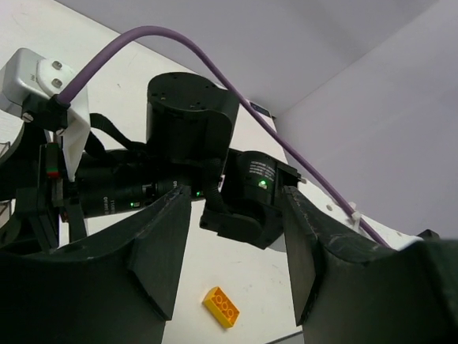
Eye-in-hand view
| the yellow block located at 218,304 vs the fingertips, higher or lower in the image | lower |
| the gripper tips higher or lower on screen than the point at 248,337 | higher |
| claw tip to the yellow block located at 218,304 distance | 45 centimeters |
